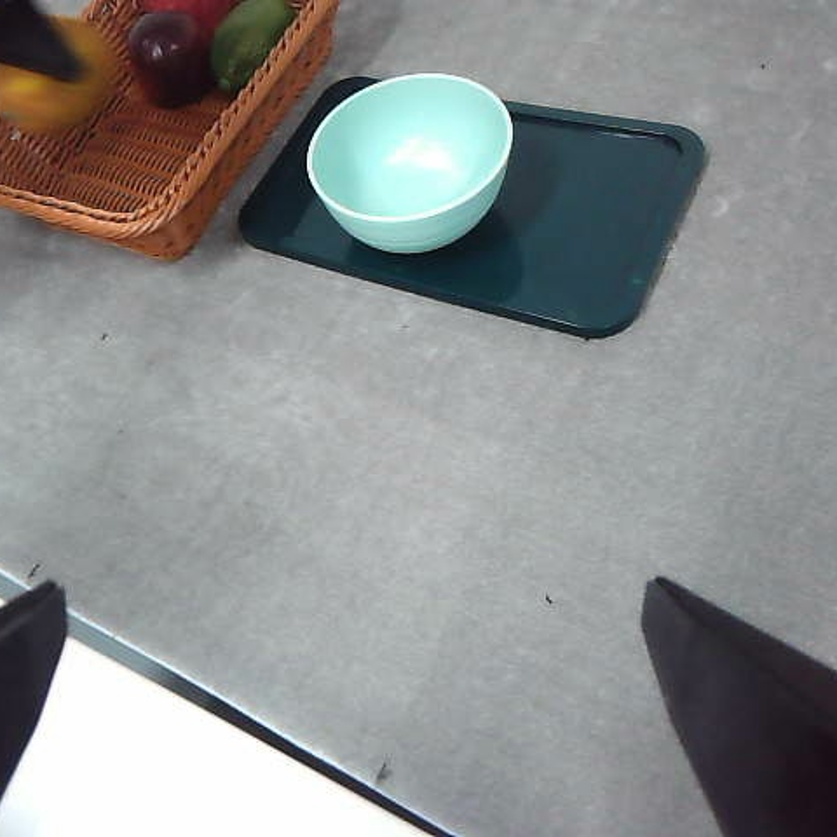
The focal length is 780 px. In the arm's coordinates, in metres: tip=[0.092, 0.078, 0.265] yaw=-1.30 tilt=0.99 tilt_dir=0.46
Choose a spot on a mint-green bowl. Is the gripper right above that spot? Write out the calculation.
Mint-green bowl: pixel (407, 157)
Spot straight below the gripper: (509, 818)
Offset right in the image ≈ -0.025 m
Offset up in the image ≈ 0.374 m
Image right, in the arm's axes = (cos(yaw), sin(yaw)) = (cos(-1.30), sin(-1.30)) = (0.267, -0.964)
Image up, in the arm's axes = (-sin(yaw), cos(yaw)) = (0.964, 0.267)
Move = offset right × image right + offset up × image up = -0.025 × (0.267, -0.964) + 0.374 × (0.964, 0.267) = (0.354, 0.124) m
Target = tip + move = (0.092, 0.078) + (0.354, 0.124) = (0.446, 0.202) m
Length of the move = √(0.354² + 0.124²) = 0.375 m
Lined up (within 0.02 m)? 0.375 ≥ 0.02, so no
